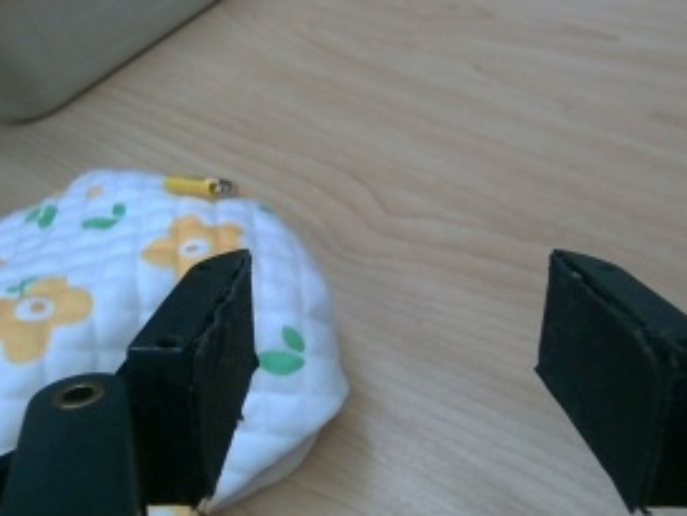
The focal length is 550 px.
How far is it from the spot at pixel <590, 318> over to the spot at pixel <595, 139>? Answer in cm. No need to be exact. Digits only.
18
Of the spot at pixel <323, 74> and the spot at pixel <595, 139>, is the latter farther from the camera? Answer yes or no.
no
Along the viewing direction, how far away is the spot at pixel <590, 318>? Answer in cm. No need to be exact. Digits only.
9
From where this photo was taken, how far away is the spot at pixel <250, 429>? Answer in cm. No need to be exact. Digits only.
15
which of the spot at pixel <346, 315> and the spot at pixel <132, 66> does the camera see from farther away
spot at pixel <132, 66>
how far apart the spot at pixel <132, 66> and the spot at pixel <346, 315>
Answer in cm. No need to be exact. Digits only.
25
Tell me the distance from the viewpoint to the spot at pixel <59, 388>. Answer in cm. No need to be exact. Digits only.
7
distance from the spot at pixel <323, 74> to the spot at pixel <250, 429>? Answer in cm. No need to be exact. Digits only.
22
